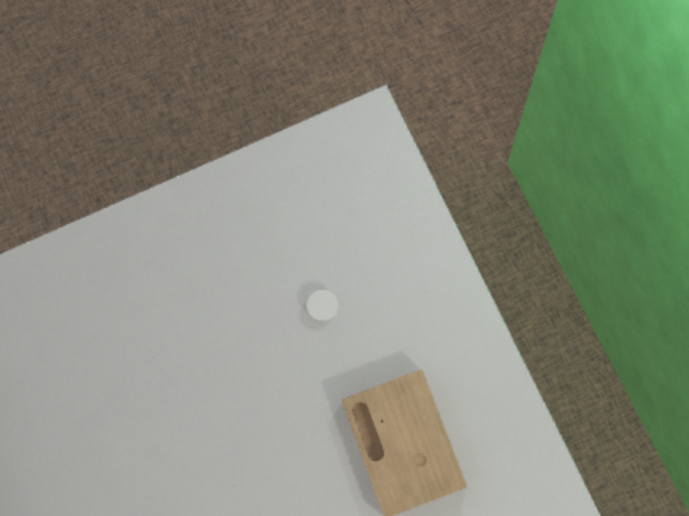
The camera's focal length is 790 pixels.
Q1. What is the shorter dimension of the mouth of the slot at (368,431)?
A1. 0.9in

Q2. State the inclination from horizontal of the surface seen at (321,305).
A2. 0°

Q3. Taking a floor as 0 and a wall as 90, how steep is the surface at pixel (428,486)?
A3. 0°

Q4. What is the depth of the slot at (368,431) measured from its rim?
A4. 0.9in

